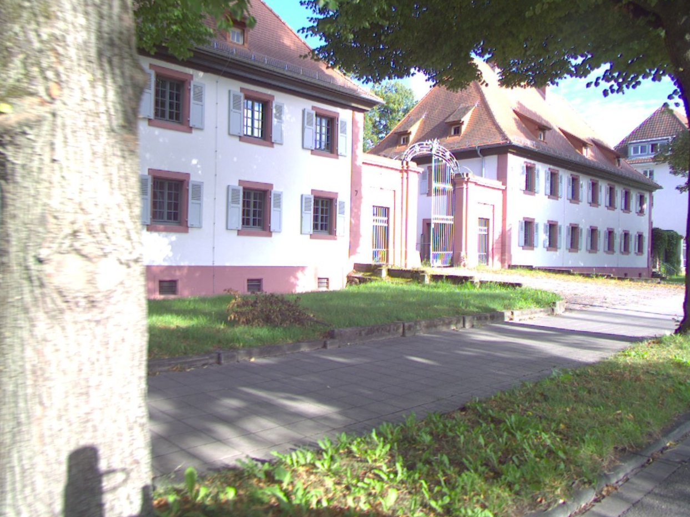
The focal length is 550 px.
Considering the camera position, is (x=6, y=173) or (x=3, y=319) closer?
(x=3, y=319)

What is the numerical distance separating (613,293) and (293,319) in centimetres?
1312

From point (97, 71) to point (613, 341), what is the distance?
9.03 meters

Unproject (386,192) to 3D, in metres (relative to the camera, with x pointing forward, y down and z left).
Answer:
(23.45, -2.67, -1.69)

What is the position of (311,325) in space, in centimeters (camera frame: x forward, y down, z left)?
(856, 100, 53)

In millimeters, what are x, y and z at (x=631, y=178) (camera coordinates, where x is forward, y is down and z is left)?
(42125, -5483, -20219)

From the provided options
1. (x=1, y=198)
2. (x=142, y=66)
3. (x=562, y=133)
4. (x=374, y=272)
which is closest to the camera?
(x=142, y=66)

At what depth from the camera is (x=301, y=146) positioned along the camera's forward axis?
1937 centimetres

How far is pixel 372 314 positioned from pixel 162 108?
7879mm

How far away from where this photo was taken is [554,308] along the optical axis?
1296cm

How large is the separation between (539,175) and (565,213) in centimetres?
417

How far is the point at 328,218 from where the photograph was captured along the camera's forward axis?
21.0 meters

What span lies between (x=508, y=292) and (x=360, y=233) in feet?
25.8

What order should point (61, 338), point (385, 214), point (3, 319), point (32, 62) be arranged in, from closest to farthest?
point (32, 62), point (61, 338), point (3, 319), point (385, 214)

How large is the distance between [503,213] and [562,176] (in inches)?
266

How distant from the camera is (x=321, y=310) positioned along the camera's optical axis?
33.6 feet

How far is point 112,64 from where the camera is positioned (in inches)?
76.6

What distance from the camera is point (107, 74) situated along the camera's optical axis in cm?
193

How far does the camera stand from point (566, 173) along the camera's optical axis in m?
35.2

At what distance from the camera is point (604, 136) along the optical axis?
46.5 meters

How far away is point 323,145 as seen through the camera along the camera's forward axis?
22.4 meters

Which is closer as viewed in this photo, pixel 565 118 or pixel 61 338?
pixel 61 338

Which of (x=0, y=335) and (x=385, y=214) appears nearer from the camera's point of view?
(x=0, y=335)
